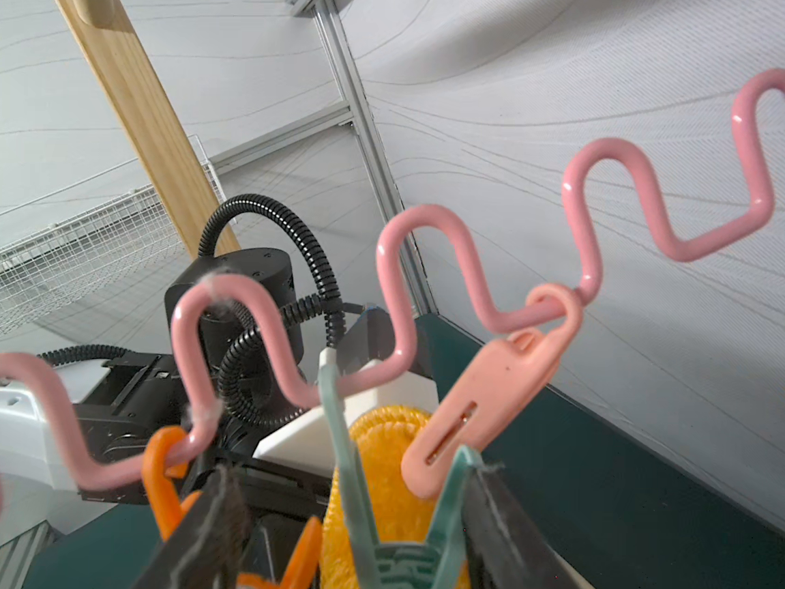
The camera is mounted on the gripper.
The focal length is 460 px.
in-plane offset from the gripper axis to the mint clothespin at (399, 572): Right 12mm, then down 21mm.
